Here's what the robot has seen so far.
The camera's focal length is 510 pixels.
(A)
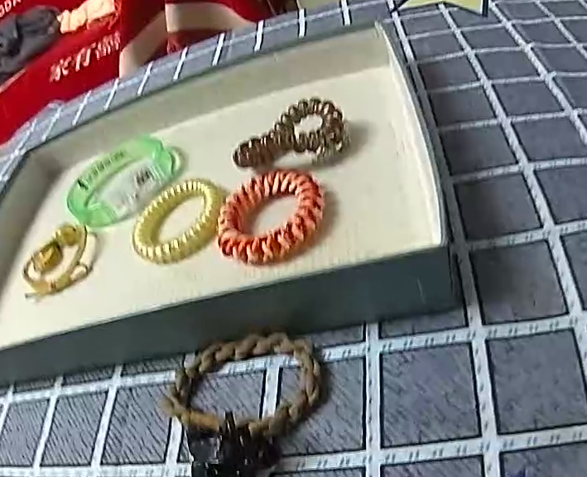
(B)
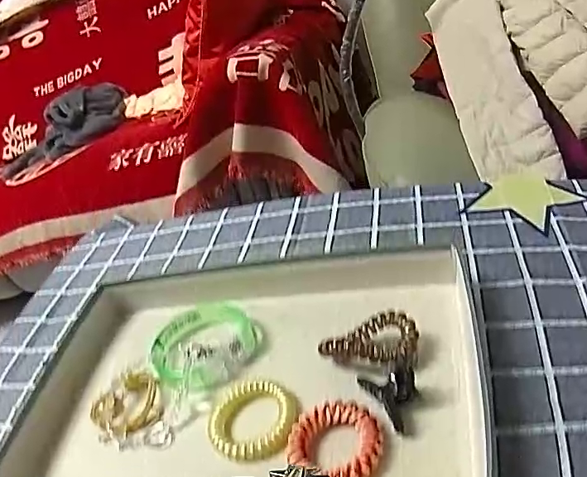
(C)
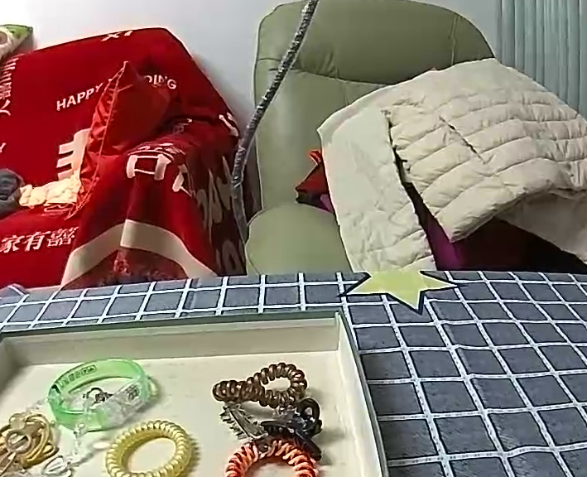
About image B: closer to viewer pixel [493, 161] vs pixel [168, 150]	Pixel [493, 161]
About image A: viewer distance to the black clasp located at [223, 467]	6.1 in
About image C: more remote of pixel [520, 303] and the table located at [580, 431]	Pixel [520, 303]
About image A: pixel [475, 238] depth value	8.1 in
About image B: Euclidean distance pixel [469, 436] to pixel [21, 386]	14.0 in
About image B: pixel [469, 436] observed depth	9.8 in
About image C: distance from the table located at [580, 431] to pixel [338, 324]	7.9 in
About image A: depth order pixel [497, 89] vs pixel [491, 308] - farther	Pixel [497, 89]
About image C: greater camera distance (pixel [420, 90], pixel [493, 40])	Pixel [493, 40]
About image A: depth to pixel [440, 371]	6.7 in
